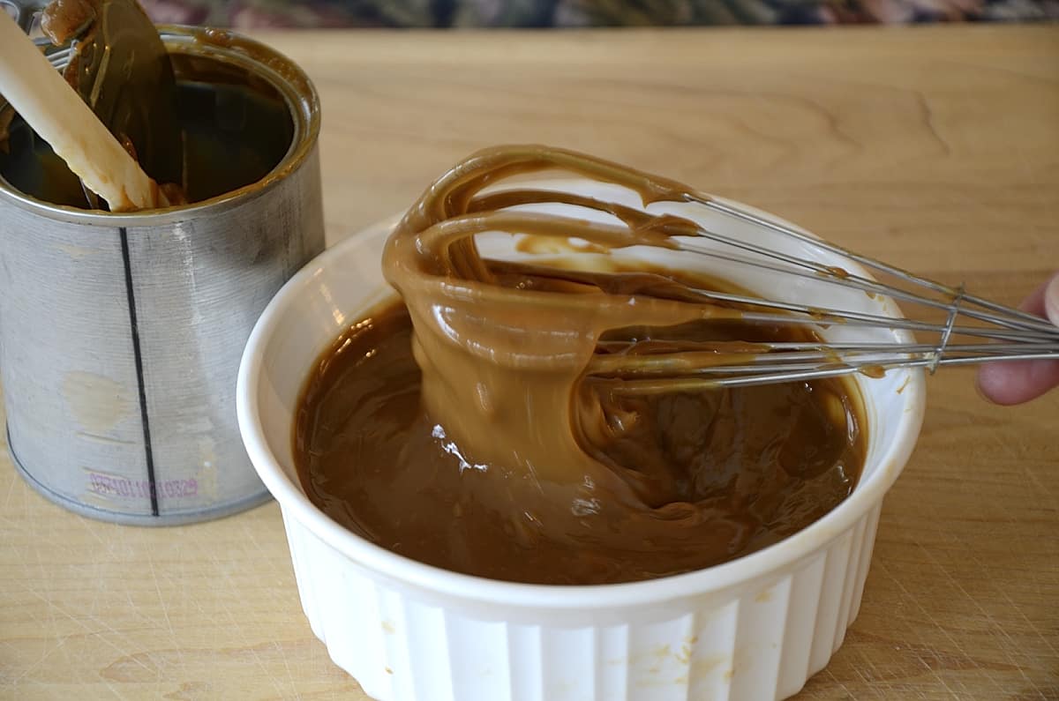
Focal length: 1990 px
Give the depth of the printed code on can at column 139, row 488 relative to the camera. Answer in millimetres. 482 millimetres.
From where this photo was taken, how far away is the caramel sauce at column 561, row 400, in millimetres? 432 millimetres.
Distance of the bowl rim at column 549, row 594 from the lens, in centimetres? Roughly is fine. 40 centimetres.
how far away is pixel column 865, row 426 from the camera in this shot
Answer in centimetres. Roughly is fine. 46 centimetres.
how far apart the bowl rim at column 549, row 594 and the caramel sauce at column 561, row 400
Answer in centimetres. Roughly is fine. 5 centimetres.
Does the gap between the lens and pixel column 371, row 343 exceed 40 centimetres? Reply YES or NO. YES.
